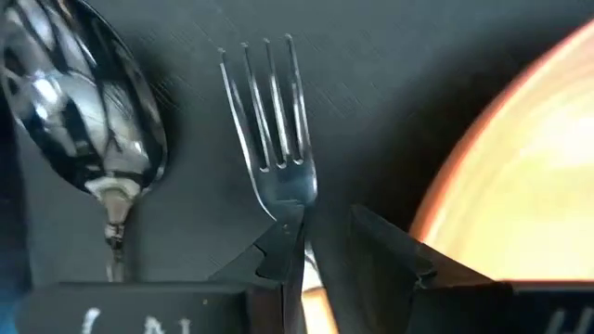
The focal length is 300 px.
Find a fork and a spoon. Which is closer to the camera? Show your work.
Fork: at (288, 186), depth ≈ 11.4 cm
Spoon: at (93, 121), depth ≈ 9.1 cm
Compare the depths: 9.1 < 11.4
Closer to the camera: spoon
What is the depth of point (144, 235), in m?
0.112
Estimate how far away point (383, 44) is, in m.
0.116
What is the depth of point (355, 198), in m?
0.122
